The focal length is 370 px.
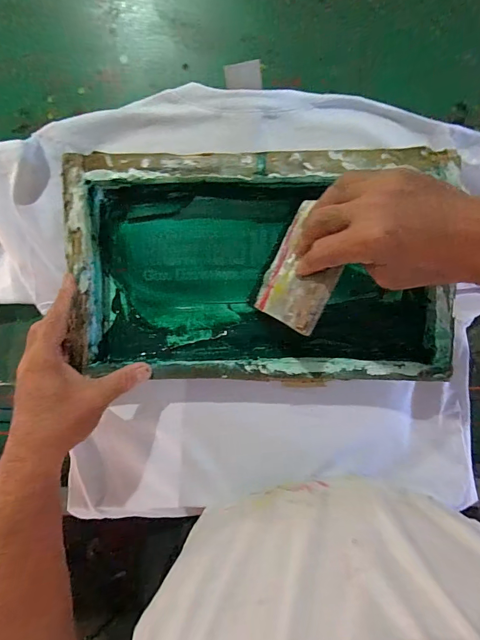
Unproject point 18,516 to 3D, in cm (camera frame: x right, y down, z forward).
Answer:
(-19.6, 17.4, 32.8)

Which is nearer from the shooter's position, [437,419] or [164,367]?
[164,367]

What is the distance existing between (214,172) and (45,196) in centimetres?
20.1

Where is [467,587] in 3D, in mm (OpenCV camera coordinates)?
(146, 172, 238)

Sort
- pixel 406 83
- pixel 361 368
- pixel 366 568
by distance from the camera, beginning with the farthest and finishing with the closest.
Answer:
pixel 406 83 → pixel 361 368 → pixel 366 568

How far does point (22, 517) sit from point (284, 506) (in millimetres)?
238

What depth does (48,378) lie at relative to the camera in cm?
34.9

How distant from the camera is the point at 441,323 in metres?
0.39

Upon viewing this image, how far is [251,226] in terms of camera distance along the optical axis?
0.42 m

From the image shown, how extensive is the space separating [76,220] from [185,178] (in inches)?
4.82

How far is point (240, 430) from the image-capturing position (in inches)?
17.95

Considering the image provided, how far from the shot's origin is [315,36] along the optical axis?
0.42 m

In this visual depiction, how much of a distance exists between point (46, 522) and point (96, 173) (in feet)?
1.13

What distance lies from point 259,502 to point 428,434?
0.746 ft

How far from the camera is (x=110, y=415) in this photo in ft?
1.46

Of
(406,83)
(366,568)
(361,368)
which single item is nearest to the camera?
(366,568)

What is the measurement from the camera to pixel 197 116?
41.1cm

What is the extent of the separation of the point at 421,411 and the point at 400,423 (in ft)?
0.10

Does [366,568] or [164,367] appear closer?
[366,568]

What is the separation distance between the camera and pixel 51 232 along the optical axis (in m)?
0.43

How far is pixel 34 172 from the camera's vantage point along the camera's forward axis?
16.12 inches

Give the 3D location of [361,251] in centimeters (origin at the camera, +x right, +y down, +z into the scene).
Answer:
(9.2, -5.2, 28.1)
